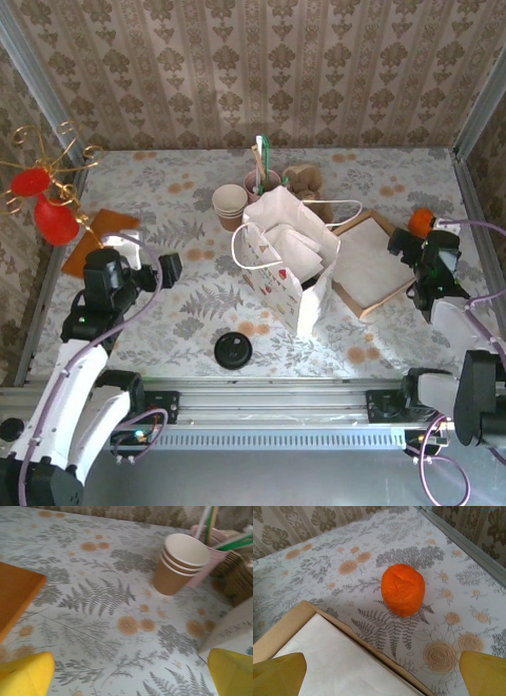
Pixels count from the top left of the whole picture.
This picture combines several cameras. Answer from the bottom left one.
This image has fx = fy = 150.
**Question:** As seen by the hand camera, should the hand move up or down to line up on the cups at (179, 565)?
**Answer:** Up

**Question:** How far forward, along the gripper's axis, is the cups at (179, 565) from the tips of the jaws? Use centimetres.
**Answer:** 19.8 cm

**Question:** How far laterally do the gripper fingers have to travel to be aligned with the cups at (179, 565)? Use centimetres.
**Answer:** Right 8.8 cm

